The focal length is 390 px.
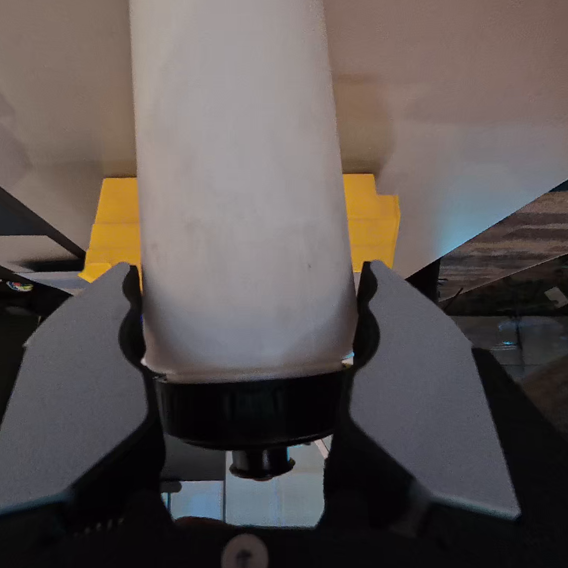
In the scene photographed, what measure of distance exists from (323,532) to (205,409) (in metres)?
0.06

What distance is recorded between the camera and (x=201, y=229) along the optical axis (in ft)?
0.35

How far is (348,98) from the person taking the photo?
11.09 inches

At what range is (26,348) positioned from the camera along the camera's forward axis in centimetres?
8.3

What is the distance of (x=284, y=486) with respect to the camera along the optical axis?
4.92 m

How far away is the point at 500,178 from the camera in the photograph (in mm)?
409

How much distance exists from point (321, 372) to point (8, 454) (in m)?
0.07

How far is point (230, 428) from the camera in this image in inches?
3.97

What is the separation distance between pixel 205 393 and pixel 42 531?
52 millimetres

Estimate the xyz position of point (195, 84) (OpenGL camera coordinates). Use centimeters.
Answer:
(-2.5, 5.6, -10.8)

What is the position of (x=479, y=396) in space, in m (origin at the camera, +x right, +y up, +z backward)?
(0.038, -0.022, -0.080)

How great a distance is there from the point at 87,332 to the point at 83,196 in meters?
0.38

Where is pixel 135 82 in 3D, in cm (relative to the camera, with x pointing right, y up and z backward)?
(-4.8, 6.4, -12.1)

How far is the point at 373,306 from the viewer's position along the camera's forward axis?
4.07 inches

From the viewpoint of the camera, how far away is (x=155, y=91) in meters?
0.11

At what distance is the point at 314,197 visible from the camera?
0.11 m
